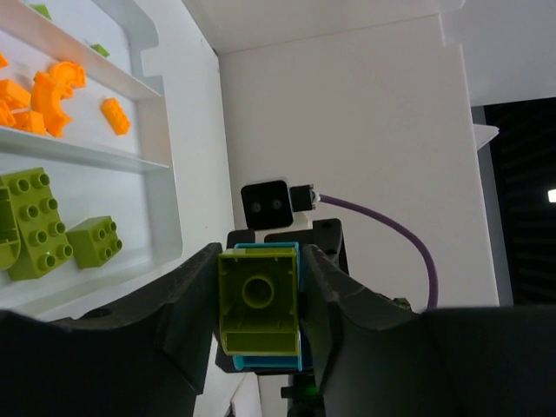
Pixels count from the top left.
The point at (58, 331) from the point at (21, 80), distance, in inches? Answer: 10.2
Find the distance between the point at (324, 82) and the camera. [inches] Answer: 30.4
Find the real distance, not the image one, between the point at (324, 82) and the point at (272, 327). [inches] Answer: 29.0
Distance of the point at (301, 335) relative to the point at (460, 242), in inches? Answer: 27.7
Tell me the distance between the camera and the point at (58, 331). [inches] Answer: 1.6
